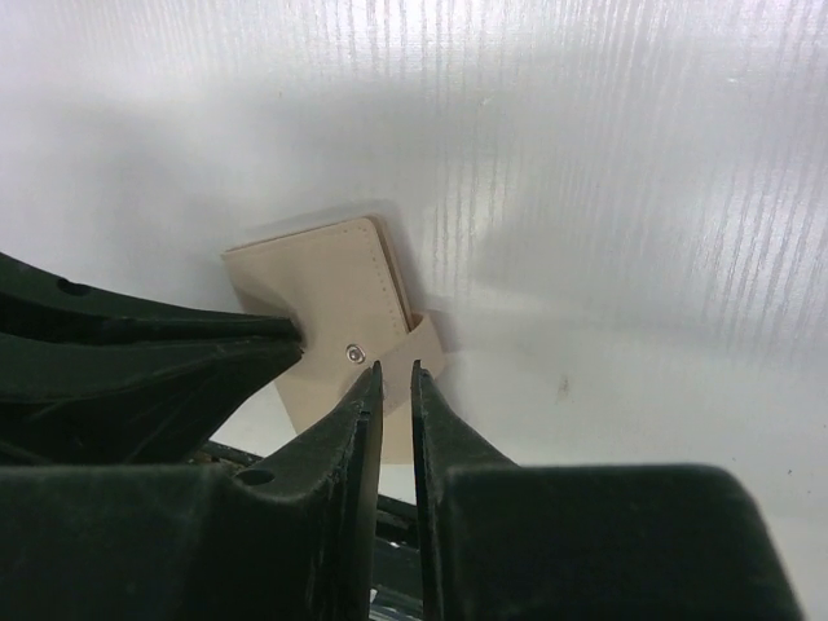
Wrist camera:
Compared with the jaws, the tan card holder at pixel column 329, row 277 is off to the left.
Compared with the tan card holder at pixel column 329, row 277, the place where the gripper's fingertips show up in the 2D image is lower.
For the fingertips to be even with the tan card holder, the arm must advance 0.056 m.
